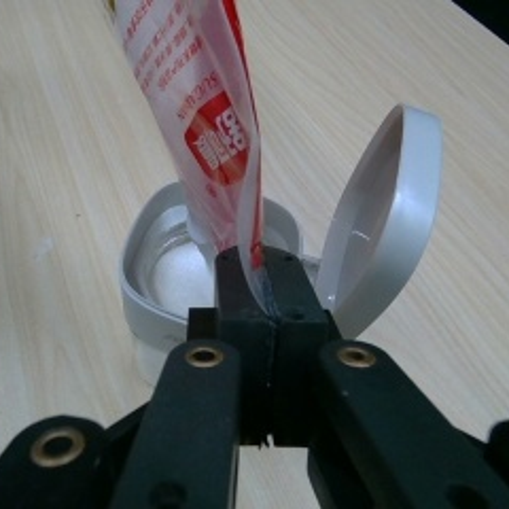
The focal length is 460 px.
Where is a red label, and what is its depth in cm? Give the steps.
Location: (215, 132)
Edge pixels: (200, 108), (238, 180)
Size in pixels = √((238 - 200)² + (180 - 108)²) = 81 px
Actual size ≈ 2.1 cm
Depth = focal length · actual size / size in pixels = 460 · 2.1 / 81 = 11.9 cm
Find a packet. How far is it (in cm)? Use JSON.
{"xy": [194, 45], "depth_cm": 11.0}
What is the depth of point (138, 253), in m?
0.208
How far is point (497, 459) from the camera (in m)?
0.058
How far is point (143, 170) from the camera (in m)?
0.362
